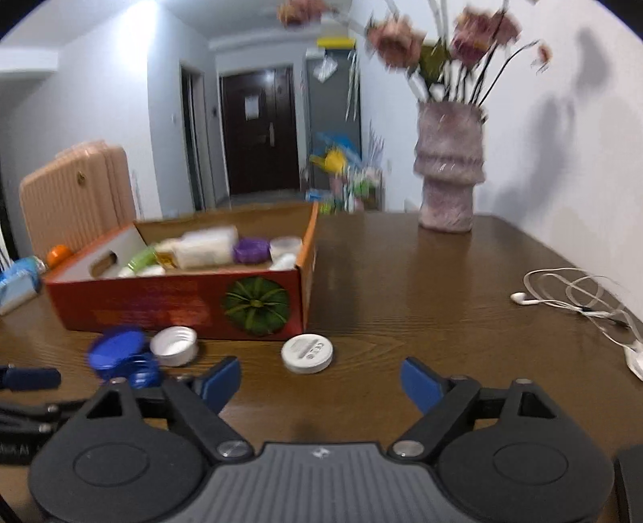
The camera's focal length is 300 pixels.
Figure out whether the pink vase at (x=450, y=177) or the red cardboard box at (x=161, y=302) is nearer the camera.
the red cardboard box
How far back from the lens is the white screw cap at (x=175, y=344)?
9.2 inches
Is the flat white lid at (x=308, y=354) nearer the camera than the point at (x=331, y=435), or is it the reverse?
the point at (x=331, y=435)
How far does the point at (x=315, y=95) lie from the point of view of this shot?
97.7 inches
Please report the distance between the lens and the flat blue lid at (x=117, y=348).
9.1 inches
